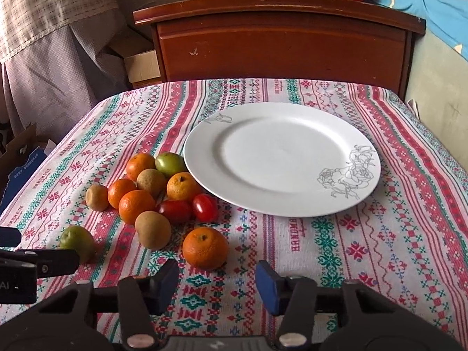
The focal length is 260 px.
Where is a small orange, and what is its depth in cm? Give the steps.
Pixel: (205, 249)
Opposite edges: (183, 242), (227, 254)
Size in pixels = √((227 - 183)² + (254 - 242)²) = 46 px
Actual size ≈ 3.1 cm
Depth = focal length · actual size / size in pixels = 260 · 3.1 / 46 = 17.5 cm
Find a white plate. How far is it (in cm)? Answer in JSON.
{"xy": [282, 159], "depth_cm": 25.3}
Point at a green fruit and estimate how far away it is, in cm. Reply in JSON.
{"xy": [76, 237], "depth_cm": 18.1}
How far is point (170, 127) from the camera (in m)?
0.334
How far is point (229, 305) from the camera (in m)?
0.157
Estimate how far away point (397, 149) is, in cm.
25.3
